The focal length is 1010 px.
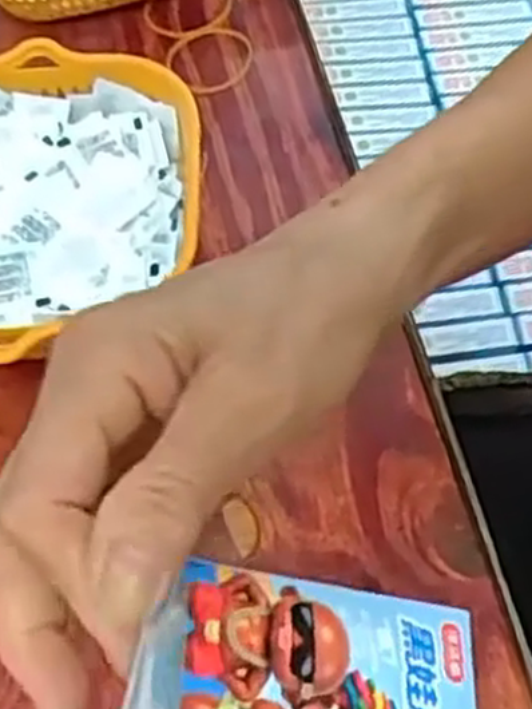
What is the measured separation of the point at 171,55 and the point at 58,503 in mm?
341

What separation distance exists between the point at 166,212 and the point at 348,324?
19.0cm

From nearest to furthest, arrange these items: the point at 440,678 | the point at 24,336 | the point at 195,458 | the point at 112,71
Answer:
the point at 195,458
the point at 440,678
the point at 24,336
the point at 112,71

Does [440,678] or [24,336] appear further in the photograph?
[24,336]

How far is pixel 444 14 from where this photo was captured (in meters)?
0.76

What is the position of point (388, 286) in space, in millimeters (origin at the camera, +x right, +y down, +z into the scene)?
(32, -18, 261)

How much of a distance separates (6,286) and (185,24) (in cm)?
20.6

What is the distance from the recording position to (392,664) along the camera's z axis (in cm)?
26.6

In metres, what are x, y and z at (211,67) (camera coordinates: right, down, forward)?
(-0.027, -0.144, 0.510)

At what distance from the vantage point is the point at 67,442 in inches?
9.22

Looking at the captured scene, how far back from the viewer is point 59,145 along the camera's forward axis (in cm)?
44.1

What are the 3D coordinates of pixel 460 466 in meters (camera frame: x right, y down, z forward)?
(0.078, 0.045, 0.403)

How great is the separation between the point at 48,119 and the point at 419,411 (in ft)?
0.67

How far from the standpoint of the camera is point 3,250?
415 millimetres

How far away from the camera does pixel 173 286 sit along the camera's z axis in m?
0.24

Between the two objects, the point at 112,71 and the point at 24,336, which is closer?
the point at 24,336

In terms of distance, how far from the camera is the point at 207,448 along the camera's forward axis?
232 mm

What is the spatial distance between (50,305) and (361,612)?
0.633 feet

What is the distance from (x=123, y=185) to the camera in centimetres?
43.2

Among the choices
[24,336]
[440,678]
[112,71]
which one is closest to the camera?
[440,678]

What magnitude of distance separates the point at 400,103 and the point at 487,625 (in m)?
0.45

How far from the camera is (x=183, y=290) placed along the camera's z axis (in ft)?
0.80

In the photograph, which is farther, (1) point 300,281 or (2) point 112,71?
(2) point 112,71
